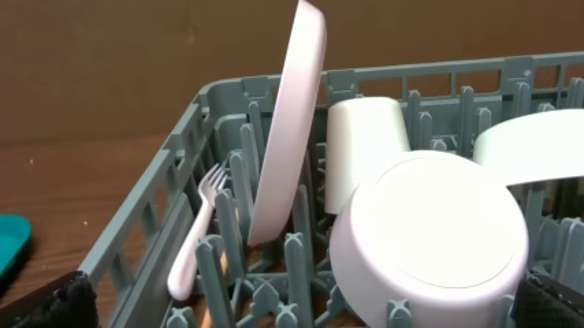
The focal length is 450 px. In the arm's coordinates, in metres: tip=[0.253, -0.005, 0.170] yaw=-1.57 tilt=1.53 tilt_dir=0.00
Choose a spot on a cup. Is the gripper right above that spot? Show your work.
Cup: pixel (360, 146)
Going straight down, the gripper lands: below the picture
Gap right in the picture ≈ 0.032 m
Gap up in the picture ≈ 0.214 m
Picture right, in the arm's axes = (cos(yaw), sin(yaw)) = (cos(-1.57), sin(-1.57)) = (0.001, -1.000)
Picture up, in the arm's axes = (-sin(yaw), cos(yaw)) = (1.000, 0.001)
Move = gap right × picture right + gap up × picture up = 0.032 × (0.001, -1.000) + 0.214 × (1.000, 0.001) = (0.214, -0.032) m
New position = tip + move = (0.253, -0.005) + (0.214, -0.032) = (0.467, -0.037) m
Length of the move = √(0.214² + (-0.032)²) = 0.216 m
Lined up (within 0.02 m)? 0.216 ≥ 0.02, so no
